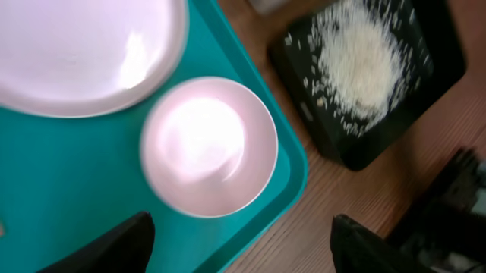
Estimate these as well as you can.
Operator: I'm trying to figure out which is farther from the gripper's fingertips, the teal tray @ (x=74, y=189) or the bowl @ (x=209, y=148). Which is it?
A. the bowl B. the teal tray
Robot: B
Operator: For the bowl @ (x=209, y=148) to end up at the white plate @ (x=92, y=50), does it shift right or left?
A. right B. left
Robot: B
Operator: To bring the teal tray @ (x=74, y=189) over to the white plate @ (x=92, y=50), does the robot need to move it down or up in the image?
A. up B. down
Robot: A
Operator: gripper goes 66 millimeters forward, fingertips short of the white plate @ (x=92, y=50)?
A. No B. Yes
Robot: B
